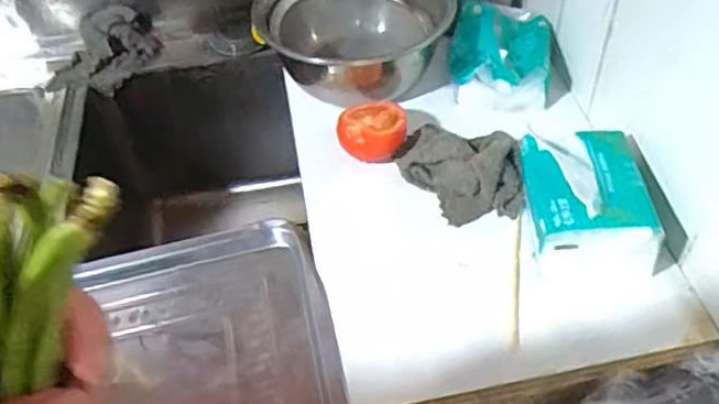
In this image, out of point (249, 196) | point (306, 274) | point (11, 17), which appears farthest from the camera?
point (249, 196)

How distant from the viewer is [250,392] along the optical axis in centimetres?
52.3

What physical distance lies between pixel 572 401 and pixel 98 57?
669 mm

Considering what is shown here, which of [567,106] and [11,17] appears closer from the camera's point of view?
[567,106]

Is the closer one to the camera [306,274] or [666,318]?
[666,318]

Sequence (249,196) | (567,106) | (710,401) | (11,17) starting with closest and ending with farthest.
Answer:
(710,401) < (567,106) < (11,17) < (249,196)

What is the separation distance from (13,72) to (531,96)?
652 millimetres

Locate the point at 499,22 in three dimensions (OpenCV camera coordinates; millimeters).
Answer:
(158, -201, 746)

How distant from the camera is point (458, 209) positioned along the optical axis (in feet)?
2.016

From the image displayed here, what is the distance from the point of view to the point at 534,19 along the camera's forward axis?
2.419 ft

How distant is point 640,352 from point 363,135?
30.5 centimetres

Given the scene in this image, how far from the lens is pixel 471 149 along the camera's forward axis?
623 mm

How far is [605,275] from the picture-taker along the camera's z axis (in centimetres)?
55.0

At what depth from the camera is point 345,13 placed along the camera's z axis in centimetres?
75.8

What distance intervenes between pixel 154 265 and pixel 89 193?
44.6 centimetres

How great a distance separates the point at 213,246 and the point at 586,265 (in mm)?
330

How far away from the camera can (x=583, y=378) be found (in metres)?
0.505

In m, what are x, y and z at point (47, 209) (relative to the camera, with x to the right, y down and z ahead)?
(-0.085, 0.002, 0.188)

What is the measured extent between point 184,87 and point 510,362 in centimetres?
57.4

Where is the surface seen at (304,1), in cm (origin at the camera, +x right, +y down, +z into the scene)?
(-6.1, -22.6, 76.5)

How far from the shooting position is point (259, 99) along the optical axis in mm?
910

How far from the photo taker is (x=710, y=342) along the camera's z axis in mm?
509
